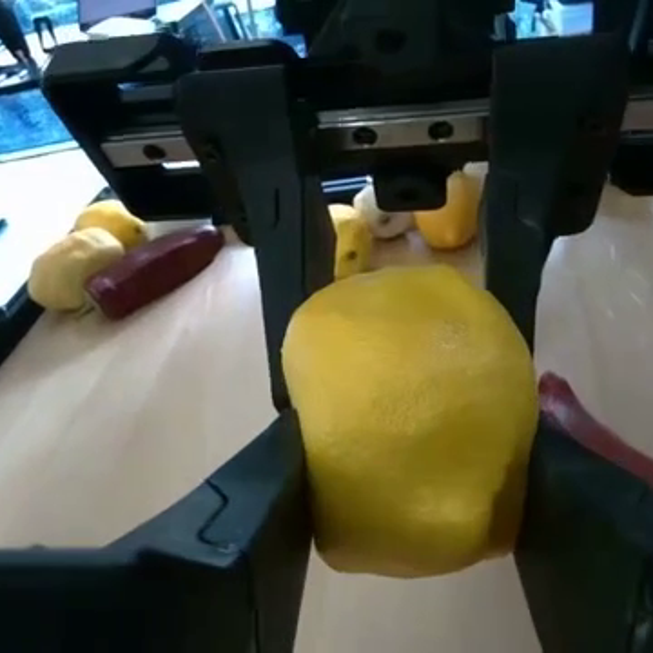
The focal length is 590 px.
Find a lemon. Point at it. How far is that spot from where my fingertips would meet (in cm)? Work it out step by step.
Where the fingertips would meet: at (414, 434), depth ≈ 11.0 cm
Lemon: at (405, 352), depth ≈ 8.7 cm
Forward = object depth − fingertip depth = 8.7 − 11.0 = -2.3 cm
Right of the fingertips ≈ -0.3 cm
Down from the fingertips ≈ -1.6 cm
Distance = √(forward² + right² + down²) = √((-2.3)² + (-0.3)² + (-1.6)²) = 2.8 cm
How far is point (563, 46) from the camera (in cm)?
11.8
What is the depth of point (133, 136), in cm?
15.6
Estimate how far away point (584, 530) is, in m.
0.070
